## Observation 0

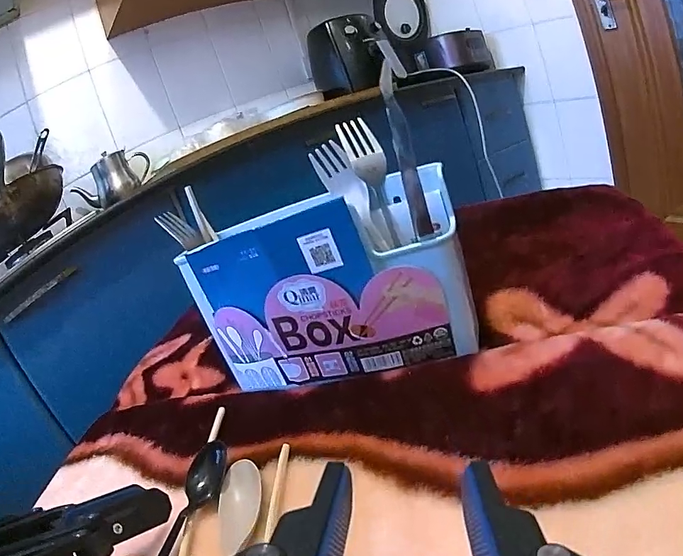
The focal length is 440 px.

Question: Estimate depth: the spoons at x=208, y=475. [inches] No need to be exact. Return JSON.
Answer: {"estimate_in": 9}

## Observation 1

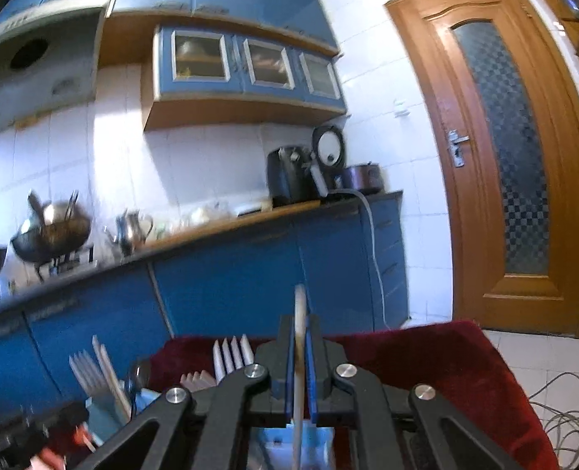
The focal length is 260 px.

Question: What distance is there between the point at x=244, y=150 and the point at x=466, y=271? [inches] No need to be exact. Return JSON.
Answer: {"estimate_in": 52}

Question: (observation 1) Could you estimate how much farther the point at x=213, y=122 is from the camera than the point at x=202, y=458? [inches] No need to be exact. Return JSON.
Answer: {"estimate_in": 44}

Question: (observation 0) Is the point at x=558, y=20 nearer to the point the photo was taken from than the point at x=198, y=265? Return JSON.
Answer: {"estimate": false}

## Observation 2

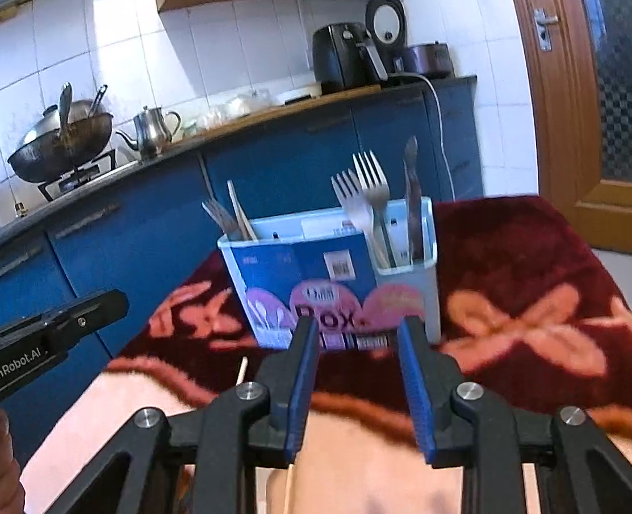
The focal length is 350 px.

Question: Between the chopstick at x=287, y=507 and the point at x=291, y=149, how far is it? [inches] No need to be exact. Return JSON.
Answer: {"estimate_in": 32}

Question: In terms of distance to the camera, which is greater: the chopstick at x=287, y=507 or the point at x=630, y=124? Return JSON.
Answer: {"estimate": "point at x=630, y=124"}

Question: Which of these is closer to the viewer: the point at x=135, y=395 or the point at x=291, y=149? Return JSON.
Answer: {"estimate": "point at x=135, y=395"}

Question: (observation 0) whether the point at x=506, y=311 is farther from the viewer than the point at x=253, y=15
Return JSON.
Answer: {"estimate": false}

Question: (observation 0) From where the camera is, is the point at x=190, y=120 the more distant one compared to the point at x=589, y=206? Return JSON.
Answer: {"estimate": true}

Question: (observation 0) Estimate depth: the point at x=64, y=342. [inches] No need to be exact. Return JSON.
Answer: {"estimate_in": 24}

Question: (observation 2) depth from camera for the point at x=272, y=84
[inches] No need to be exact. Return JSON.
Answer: {"estimate_in": 51}

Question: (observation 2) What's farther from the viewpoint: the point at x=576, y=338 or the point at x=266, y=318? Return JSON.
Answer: {"estimate": "point at x=266, y=318"}

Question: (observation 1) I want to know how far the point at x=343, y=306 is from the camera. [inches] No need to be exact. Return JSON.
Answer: {"estimate_in": 39}

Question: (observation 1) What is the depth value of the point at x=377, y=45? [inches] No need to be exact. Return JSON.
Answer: {"estimate_in": 45}

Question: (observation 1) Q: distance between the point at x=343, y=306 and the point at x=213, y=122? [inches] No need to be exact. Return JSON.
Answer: {"estimate_in": 42}

